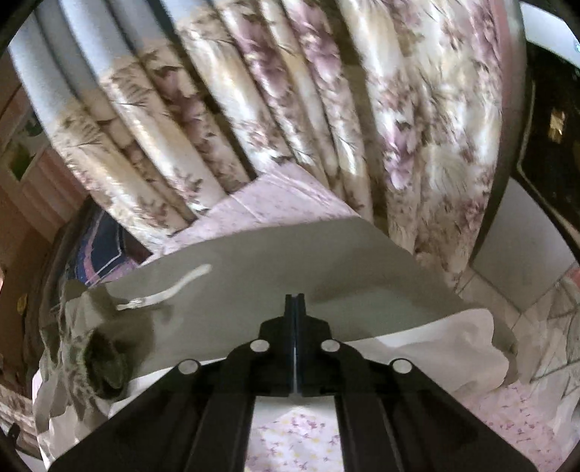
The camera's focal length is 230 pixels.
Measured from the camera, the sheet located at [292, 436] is 0.112 meters away.
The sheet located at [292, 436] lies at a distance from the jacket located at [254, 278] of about 0.122 meters.
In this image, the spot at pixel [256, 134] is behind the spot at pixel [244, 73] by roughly 0.064 meters.
